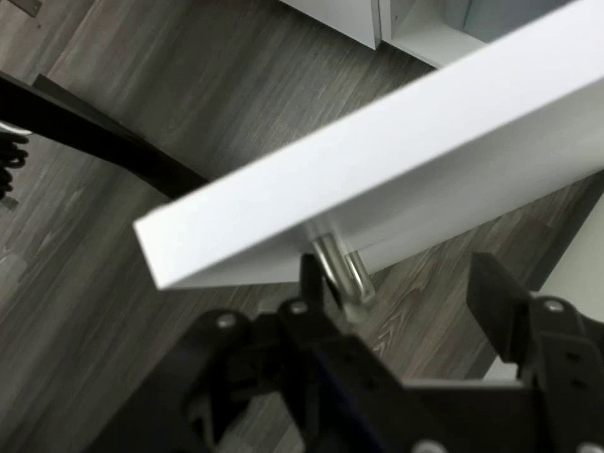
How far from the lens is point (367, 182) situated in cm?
8.2

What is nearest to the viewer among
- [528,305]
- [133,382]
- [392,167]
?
[392,167]

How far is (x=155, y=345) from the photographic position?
104.9cm

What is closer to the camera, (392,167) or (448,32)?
(392,167)

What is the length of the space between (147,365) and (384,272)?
57.1cm

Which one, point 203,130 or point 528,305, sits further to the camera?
point 203,130

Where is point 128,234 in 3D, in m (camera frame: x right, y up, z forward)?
(-0.398, -0.018, 1.068)

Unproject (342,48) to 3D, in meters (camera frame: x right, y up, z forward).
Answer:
(0.092, 0.404, 1.045)

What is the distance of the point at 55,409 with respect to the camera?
107.2 centimetres

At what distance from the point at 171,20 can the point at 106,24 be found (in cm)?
16.4

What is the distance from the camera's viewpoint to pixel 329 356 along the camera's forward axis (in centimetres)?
9.5

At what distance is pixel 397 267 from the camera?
1.01 m

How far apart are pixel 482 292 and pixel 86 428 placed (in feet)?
3.75

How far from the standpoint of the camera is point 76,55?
1.13 m

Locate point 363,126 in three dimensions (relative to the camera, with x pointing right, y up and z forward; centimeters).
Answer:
(1.1, 1.8, 8.1)

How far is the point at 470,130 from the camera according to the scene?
0.263 ft

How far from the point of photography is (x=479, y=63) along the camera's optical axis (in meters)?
0.08

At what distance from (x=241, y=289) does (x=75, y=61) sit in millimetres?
687

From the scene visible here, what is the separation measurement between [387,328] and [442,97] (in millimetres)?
971

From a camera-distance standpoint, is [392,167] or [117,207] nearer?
[392,167]

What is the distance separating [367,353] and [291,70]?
3.405ft

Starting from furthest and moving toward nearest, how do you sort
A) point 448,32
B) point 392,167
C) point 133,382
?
point 133,382, point 448,32, point 392,167

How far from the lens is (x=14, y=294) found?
3.604 feet
